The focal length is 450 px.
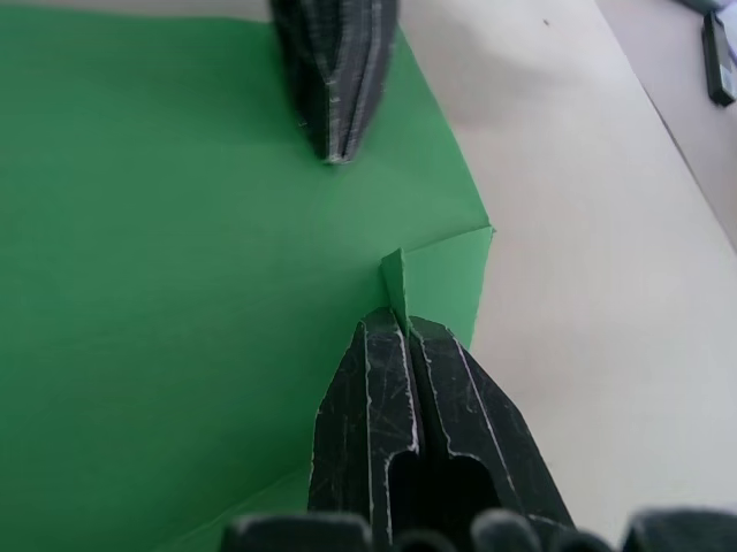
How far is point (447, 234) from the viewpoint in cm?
12.4

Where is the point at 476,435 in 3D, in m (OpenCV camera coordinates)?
(0.014, 0.022, 0.060)

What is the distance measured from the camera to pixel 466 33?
186 mm

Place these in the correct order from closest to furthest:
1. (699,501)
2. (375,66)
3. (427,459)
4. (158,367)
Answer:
(427,459) → (158,367) → (375,66) → (699,501)

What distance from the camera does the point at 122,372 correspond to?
80 millimetres

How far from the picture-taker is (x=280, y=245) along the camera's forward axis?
10.1 centimetres

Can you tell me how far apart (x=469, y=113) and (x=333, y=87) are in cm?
7.3

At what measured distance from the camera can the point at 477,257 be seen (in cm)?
12.8

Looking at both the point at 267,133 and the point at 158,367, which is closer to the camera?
the point at 158,367

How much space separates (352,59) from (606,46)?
0.705ft

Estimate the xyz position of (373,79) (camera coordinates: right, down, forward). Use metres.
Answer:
(0.001, -0.047, 0.110)

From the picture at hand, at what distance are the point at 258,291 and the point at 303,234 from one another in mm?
18

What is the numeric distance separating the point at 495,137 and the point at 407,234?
0.070m

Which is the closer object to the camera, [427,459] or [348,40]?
[427,459]

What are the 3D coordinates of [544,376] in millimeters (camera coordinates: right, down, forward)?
(50, 30, 128)

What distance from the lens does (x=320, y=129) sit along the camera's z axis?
0.110 metres

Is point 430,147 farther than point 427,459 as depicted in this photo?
Yes

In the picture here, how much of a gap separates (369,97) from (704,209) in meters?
0.220

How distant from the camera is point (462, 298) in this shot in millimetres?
118

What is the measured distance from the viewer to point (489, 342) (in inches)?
4.75

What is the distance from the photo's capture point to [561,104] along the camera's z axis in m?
0.204

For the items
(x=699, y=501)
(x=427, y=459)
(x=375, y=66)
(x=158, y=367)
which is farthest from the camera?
(x=699, y=501)
